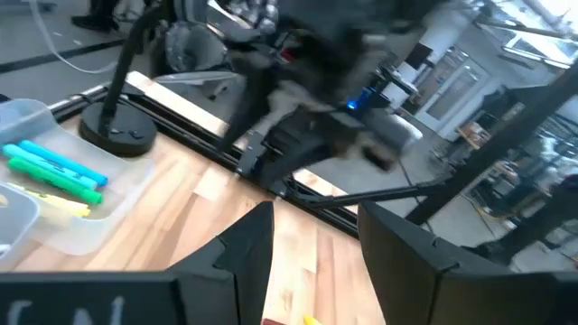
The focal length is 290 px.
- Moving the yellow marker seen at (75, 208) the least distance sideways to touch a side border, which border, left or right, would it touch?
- Left
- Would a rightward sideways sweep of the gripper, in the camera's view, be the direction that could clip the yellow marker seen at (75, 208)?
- No
